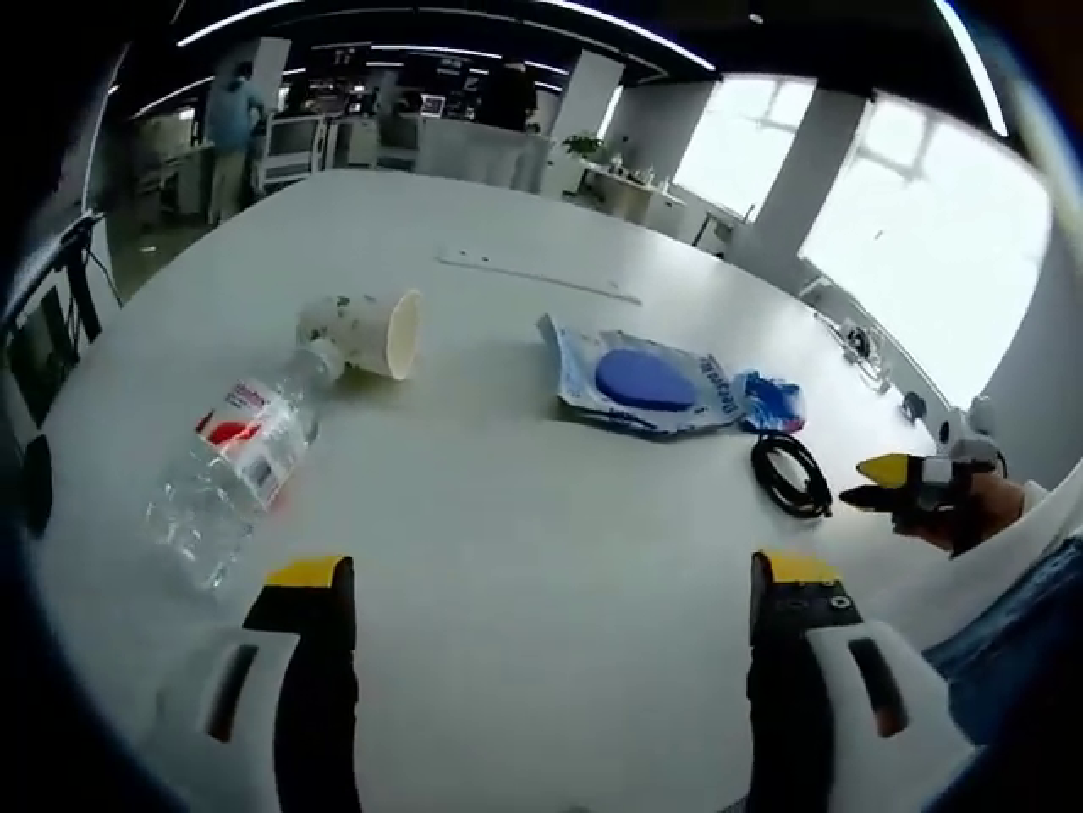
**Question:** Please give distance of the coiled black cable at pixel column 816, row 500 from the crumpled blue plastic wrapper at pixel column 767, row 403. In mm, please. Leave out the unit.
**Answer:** 147

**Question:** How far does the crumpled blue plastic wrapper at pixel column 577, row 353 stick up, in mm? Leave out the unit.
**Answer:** 24

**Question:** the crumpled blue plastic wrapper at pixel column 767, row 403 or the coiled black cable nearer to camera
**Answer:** coiled black cable

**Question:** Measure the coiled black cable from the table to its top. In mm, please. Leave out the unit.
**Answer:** 18

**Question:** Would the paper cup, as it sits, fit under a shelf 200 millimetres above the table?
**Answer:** Yes.

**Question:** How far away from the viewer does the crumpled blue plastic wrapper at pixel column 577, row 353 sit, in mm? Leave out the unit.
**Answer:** 334

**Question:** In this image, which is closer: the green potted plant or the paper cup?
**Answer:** paper cup

